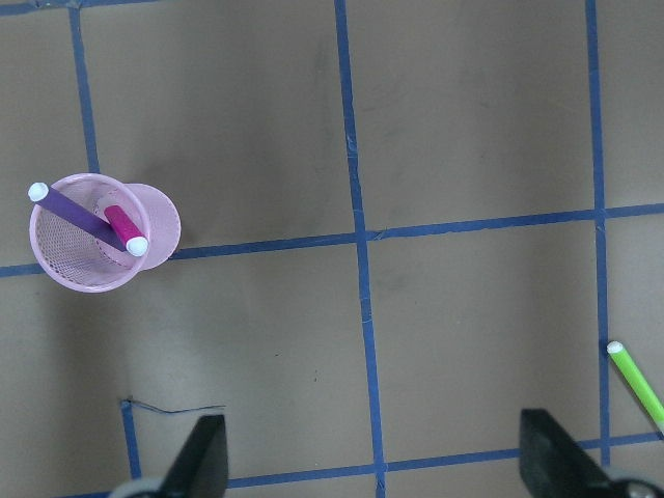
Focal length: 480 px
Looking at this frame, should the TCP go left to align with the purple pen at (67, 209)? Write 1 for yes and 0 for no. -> 1
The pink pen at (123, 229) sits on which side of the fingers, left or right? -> Left, judging by the image.
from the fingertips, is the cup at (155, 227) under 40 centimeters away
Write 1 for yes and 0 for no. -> 1
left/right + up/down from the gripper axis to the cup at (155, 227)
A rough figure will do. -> To line the gripper up with the cup at (155, 227) in its own frame, it should move 16 centimeters left and 5 centimeters up.
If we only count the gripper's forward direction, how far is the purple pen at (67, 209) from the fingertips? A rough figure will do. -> Approx. 18 centimeters.
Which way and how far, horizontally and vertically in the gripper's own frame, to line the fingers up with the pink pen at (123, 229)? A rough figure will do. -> The gripper should go 17 centimeters left and 5 centimeters up.
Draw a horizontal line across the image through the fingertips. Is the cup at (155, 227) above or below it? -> The cup at (155, 227) appears above the fingertips in the image.
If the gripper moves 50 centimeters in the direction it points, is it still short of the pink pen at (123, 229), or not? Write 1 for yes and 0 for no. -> 0
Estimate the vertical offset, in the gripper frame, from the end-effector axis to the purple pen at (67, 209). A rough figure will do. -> The gripper should go 7 centimeters up.
